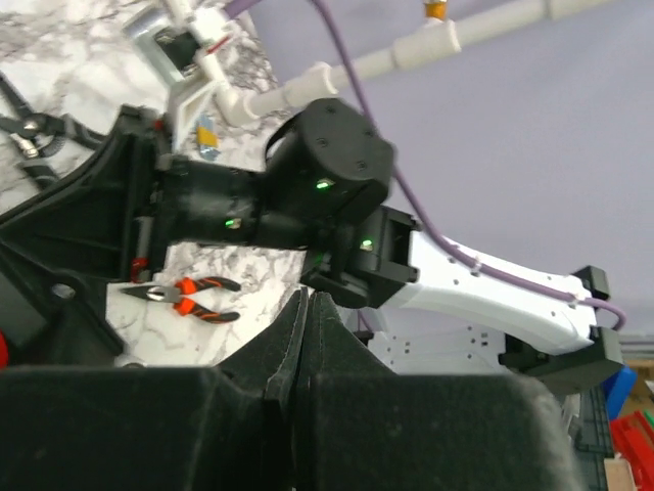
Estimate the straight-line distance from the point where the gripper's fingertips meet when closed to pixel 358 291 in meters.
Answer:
0.154

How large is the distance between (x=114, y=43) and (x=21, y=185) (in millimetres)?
198

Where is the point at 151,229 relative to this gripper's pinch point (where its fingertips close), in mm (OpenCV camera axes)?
(-102, -31, 93)

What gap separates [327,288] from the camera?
0.987 ft

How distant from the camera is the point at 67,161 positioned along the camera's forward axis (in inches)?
14.96

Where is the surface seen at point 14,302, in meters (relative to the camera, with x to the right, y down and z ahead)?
(-0.196, 0.032, 0.246)

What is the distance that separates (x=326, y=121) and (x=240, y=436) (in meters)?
0.210

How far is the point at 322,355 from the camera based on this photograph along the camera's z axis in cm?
8.5

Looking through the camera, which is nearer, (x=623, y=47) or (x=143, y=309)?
(x=143, y=309)

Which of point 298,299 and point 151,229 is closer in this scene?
point 298,299

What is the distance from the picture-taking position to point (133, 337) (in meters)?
0.415

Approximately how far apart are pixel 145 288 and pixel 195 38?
11.38 inches

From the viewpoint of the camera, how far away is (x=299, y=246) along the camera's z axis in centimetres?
30.5

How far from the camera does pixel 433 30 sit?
1.378 feet

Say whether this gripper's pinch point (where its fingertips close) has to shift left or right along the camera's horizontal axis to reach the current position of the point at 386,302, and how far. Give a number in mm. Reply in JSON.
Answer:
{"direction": "right", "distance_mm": 53}

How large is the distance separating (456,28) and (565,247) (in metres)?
0.461

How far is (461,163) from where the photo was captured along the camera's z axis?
683 millimetres

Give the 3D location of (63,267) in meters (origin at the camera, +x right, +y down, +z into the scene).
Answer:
(-0.165, 0.011, 0.247)

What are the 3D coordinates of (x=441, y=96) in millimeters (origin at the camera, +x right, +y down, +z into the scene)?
(179, -245, 635)

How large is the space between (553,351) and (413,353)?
0.609 ft

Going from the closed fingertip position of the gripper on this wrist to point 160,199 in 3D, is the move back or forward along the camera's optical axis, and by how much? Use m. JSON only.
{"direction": "forward", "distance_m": 0.085}

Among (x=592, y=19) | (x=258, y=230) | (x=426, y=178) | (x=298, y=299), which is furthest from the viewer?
(x=426, y=178)

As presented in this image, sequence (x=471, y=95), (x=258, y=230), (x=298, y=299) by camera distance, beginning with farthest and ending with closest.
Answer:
(x=471, y=95), (x=258, y=230), (x=298, y=299)

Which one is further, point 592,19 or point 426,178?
point 426,178

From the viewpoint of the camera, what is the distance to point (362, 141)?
241 mm

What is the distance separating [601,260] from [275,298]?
0.561 m

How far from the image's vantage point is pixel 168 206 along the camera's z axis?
237 mm
